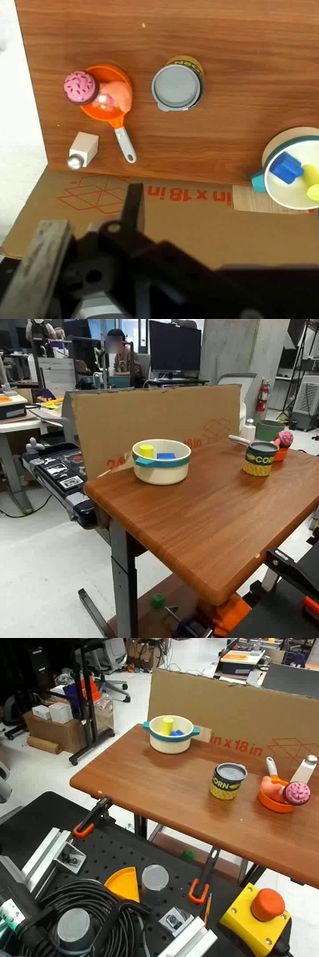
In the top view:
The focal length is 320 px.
For the grey lid @ (176, 86) and the point at (3, 132), which is farther from the camera?
the point at (3, 132)
What's the depth of the white bottle @ (87, 145) in this frame, in inches?
21.2 inches
In three-dimensional space, how far apart are the blue block @ (285, 167) and the pink ball @ (78, 87), in inches?
12.9 inches
